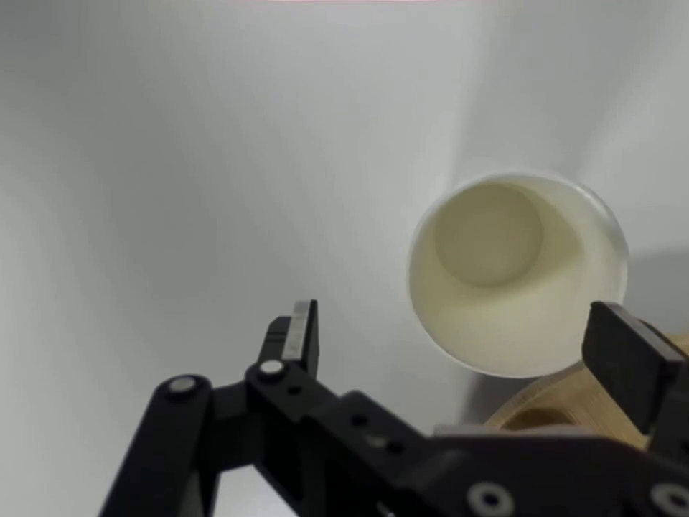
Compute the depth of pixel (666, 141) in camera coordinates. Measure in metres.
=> 0.257 metres
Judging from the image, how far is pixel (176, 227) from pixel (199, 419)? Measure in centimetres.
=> 22.8 centimetres
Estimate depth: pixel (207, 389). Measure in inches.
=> 4.2 inches
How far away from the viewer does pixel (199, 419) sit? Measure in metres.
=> 0.097 metres
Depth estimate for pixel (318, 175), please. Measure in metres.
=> 0.288 metres
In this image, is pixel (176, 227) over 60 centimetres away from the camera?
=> No
